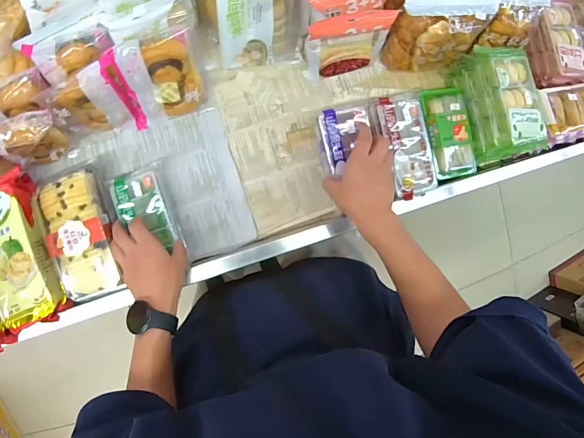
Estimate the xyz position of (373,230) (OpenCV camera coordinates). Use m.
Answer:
(0.104, 0.014, 0.503)

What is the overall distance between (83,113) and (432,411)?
1.966 feet

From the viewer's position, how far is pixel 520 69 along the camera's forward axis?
57.3 centimetres

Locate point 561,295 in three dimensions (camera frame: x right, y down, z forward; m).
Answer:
(1.257, 0.329, 1.531)

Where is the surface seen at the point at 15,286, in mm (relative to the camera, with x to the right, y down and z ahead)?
(-416, 93, 491)

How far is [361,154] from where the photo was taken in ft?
1.84

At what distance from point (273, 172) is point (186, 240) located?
0.615ft

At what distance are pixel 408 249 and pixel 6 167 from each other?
65.3 centimetres

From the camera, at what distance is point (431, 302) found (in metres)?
0.46

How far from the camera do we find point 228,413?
29.7 cm

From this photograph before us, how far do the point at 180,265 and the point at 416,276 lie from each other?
313mm

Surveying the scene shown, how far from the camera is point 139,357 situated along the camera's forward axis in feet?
1.46

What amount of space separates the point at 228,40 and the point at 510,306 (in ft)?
1.75

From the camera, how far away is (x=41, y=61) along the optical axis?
0.45 metres

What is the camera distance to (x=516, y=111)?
22.59 inches

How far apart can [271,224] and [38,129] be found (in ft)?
1.34

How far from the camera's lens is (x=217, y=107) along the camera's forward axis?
0.65 meters

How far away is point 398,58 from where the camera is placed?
0.65 metres
